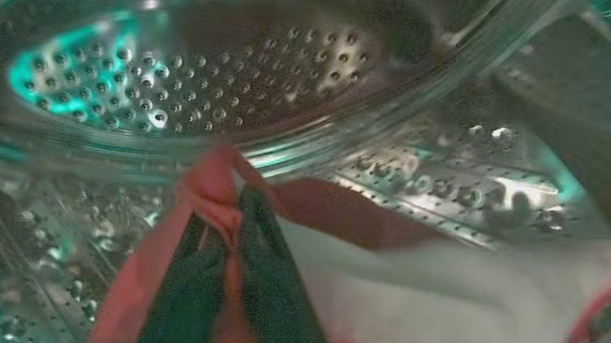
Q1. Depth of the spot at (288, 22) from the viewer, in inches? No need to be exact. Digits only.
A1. 11

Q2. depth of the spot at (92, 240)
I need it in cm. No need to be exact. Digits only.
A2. 27

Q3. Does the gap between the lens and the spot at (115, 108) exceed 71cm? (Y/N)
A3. N

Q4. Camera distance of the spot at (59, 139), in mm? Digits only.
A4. 303

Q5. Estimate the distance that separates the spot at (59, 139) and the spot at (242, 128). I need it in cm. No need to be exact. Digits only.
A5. 15

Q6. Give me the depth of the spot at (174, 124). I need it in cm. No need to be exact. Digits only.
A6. 32

